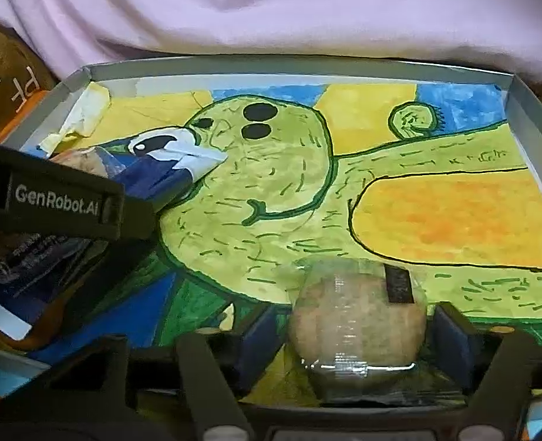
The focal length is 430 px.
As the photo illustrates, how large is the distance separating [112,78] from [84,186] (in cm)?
26.0

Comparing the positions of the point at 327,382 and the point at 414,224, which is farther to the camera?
the point at 414,224

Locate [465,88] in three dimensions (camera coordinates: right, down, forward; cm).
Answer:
(14.3, -9.9, 29.2)

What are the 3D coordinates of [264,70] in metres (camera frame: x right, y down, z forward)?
(-0.007, -0.113, 0.318)

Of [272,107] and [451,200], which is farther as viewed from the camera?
[272,107]

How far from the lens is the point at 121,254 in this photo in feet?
0.72

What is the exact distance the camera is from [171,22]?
30.4 cm

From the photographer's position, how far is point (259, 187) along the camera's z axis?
0.25 metres

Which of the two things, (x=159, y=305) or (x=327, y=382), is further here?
(x=159, y=305)

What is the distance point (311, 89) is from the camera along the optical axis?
0.32 m

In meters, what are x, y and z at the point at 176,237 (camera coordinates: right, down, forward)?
(-0.050, 0.009, 0.224)

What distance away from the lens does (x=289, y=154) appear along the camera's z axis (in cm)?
27.0

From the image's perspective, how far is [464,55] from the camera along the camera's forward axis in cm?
27.9

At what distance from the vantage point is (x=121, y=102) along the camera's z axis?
340mm

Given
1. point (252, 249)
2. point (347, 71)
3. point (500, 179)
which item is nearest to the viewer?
point (252, 249)

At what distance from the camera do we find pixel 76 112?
319 millimetres

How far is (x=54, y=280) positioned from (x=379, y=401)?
5.20 inches

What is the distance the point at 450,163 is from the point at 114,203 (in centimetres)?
20.2

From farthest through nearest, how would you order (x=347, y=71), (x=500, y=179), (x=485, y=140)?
(x=347, y=71) > (x=485, y=140) > (x=500, y=179)

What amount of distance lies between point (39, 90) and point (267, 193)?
0.24 meters

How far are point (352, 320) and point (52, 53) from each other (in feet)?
1.12

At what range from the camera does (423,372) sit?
0.395ft
